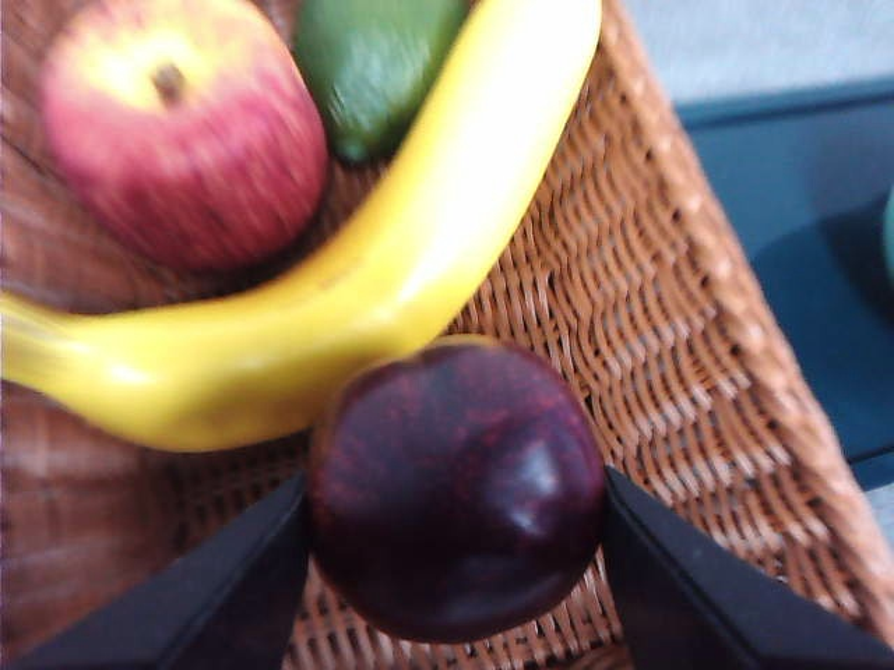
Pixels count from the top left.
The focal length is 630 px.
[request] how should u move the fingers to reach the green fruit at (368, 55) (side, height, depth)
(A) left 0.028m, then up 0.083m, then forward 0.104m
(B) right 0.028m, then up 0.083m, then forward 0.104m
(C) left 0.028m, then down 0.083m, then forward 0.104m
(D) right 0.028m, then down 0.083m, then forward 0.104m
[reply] (A) left 0.028m, then up 0.083m, then forward 0.104m
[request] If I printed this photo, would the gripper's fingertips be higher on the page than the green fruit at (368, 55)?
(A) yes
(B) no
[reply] (B) no
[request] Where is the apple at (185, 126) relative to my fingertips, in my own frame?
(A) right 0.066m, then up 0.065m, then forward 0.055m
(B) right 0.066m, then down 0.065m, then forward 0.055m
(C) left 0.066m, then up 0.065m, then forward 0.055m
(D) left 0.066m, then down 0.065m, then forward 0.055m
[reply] (C) left 0.066m, then up 0.065m, then forward 0.055m
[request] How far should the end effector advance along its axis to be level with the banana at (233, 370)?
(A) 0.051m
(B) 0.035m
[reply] (B) 0.035m
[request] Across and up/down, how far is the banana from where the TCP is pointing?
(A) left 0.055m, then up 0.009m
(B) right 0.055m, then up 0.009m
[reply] (A) left 0.055m, then up 0.009m
